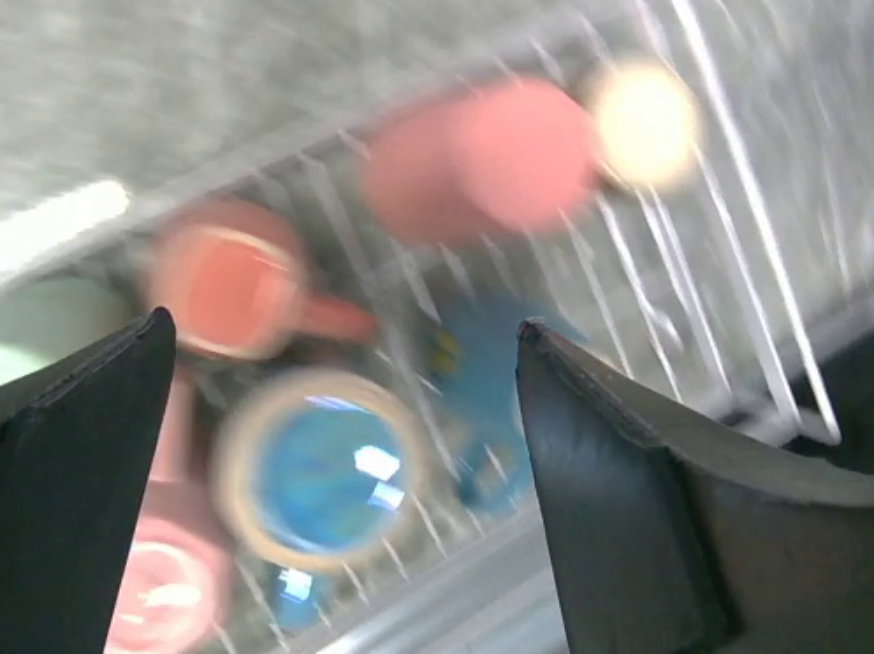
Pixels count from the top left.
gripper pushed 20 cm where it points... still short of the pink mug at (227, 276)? no
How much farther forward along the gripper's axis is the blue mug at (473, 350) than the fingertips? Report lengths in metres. 0.102
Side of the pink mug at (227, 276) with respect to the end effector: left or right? left
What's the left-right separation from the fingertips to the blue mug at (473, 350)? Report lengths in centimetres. right by 5.6
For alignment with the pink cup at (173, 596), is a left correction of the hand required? yes
